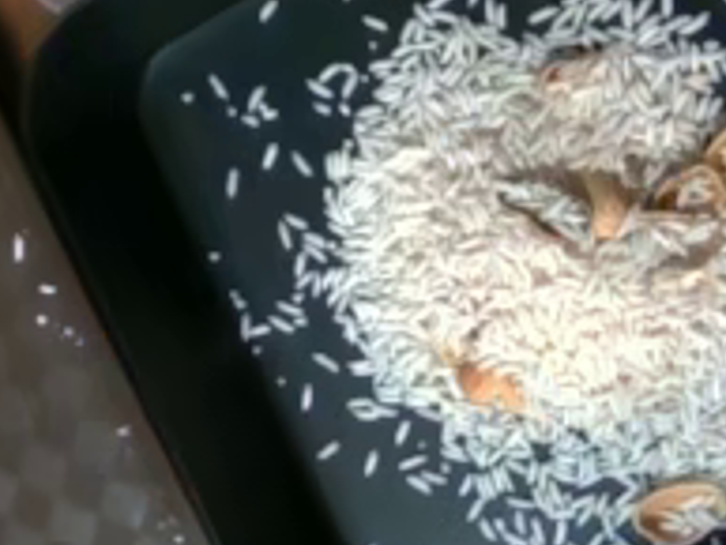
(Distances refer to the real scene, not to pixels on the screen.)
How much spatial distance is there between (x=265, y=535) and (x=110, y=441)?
50 millimetres

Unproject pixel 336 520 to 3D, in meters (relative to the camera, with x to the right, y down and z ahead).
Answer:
(-0.007, 0.061, 0.304)

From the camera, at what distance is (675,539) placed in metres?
0.282

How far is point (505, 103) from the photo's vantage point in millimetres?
274

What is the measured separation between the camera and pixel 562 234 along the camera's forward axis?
275 millimetres

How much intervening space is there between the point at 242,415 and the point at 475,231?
73 mm

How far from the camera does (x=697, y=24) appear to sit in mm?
262

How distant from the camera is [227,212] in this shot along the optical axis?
0.975 feet

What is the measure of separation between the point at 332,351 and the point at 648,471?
0.075 meters

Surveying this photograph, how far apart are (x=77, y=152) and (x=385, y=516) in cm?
11.6

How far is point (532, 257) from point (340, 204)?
0.149ft

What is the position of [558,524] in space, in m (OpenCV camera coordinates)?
(0.043, 0.057, 0.289)

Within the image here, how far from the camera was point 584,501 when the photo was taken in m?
0.286

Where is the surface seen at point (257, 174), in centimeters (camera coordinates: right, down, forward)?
(-2.6, -2.4, 29.3)

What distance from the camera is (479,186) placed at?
0.278 meters

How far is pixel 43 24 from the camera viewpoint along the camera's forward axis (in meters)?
0.302

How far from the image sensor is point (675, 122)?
0.266m

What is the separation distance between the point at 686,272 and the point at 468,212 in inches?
1.87
